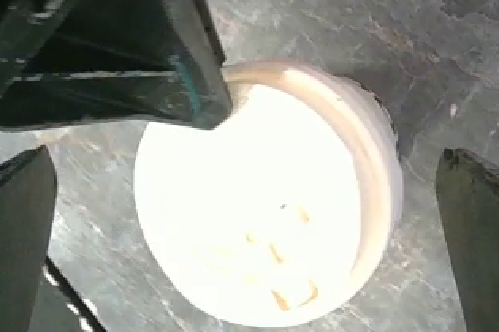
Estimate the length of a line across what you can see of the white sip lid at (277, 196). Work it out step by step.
Actual size ≈ 6.5 cm
Endpoints: (225, 123), (350, 296)
Apparent size = √((350 - 225)² + (296 - 123)²) = 213 px
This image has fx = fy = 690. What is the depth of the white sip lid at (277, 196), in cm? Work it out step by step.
Depth = focal length × actual size / apparent size = 690 × 6.5 / 213 = 21.1 cm
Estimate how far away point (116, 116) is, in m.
0.20
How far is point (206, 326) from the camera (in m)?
0.36
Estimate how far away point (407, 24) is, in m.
0.31
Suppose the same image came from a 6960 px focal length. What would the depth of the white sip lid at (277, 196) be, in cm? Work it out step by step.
Depth = focal length × actual size / apparent size = 6960 × 6.5 / 213 = 212.4 cm
